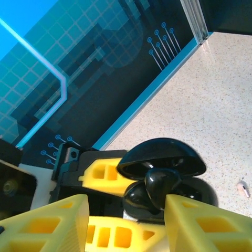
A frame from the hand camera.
The black earbud at (161, 183), relative to the gripper: left side or right side? -> right
The black earbud at (161, 183) is how far from the camera? -> about 9.0 cm
